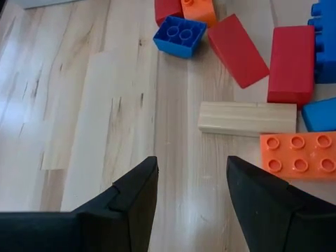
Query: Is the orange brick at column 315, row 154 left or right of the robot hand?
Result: I'd say right.
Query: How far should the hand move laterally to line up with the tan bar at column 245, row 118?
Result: 50 mm to the right or so.
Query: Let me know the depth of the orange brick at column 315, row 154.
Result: That's 151 mm.
